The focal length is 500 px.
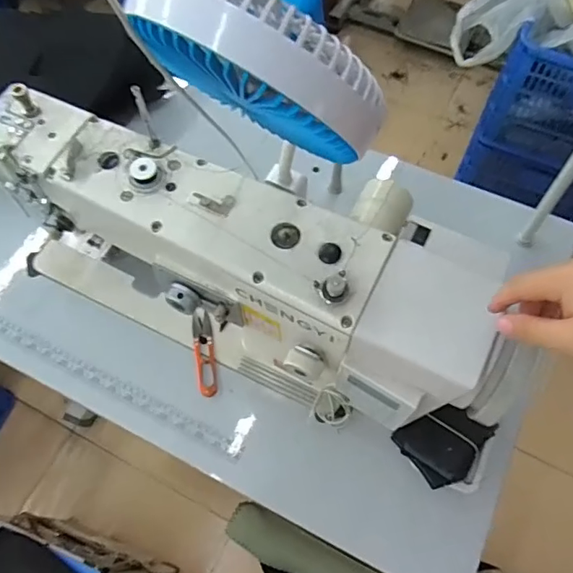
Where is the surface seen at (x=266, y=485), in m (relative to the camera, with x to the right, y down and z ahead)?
(-0.024, 0.234, 0.587)

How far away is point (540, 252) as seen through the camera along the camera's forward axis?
28.84 inches

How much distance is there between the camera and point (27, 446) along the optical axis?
1291 millimetres

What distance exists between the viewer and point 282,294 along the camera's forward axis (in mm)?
444

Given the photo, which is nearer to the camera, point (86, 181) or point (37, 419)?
point (86, 181)

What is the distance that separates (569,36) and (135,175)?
1135 millimetres

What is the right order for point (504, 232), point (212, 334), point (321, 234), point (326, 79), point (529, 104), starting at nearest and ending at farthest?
point (326, 79) < point (321, 234) < point (212, 334) < point (504, 232) < point (529, 104)

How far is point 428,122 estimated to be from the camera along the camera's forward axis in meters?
1.804

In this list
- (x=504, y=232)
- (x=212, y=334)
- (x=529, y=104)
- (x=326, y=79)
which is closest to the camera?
(x=326, y=79)

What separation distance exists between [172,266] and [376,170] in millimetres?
377

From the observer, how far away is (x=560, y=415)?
61.99 inches

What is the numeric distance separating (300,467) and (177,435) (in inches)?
6.08

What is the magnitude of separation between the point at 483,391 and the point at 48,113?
519 mm

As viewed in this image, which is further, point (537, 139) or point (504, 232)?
point (537, 139)

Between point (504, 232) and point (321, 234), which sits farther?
point (504, 232)

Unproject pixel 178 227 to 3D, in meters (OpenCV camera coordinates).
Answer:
(-0.100, -0.055, 0.467)

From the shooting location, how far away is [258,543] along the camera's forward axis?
56.7 centimetres

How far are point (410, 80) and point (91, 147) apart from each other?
5.445 ft

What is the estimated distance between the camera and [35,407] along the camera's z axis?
1.326 m

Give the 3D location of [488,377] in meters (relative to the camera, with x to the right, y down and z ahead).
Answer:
(0.177, 0.080, 0.442)

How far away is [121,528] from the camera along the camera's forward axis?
1.302m

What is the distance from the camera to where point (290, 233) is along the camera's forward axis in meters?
0.463

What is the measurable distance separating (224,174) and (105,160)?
12.5cm
